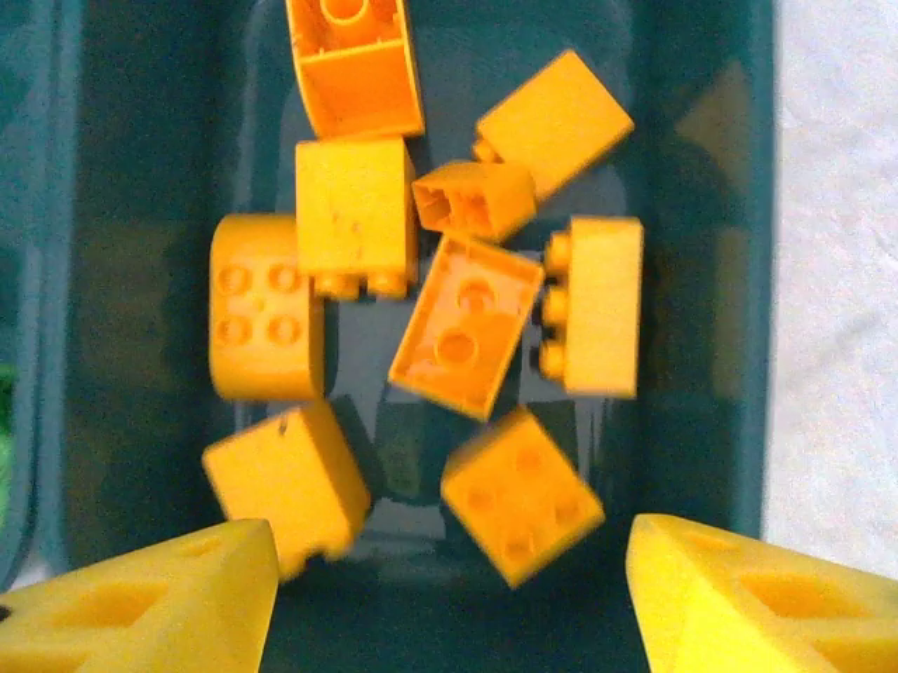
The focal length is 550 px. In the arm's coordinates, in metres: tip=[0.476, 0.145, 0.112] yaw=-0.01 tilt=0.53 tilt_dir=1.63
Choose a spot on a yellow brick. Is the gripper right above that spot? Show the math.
Yellow brick: at (510, 487)
Going straight down, the gripper lands at: (458, 483)
Offset right in the picture ≈ 0.014 m
Offset up in the picture ≈ -0.001 m
Picture right, in the arm's axes = (cos(yaw), sin(yaw)) = (cos(-0.01), sin(-0.01)) = (1.000, -0.010)
Picture up, in the arm's axes = (-sin(yaw), cos(yaw)) = (0.010, 1.000)
Move = offset right * picture right + offset up * picture up = 0.014 * (1.000, -0.010) + (-0.001) * (0.010, 1.000) = (0.014, -0.001) m
Goal = tip + move = (0.476, 0.145) + (0.014, -0.001) = (0.490, 0.144) m
Distance to move = sqrt(0.014^2 + (-0.001)^2) = 0.014 m
Lined up (within 0.02 m)? 0.014 < 0.02, so yes
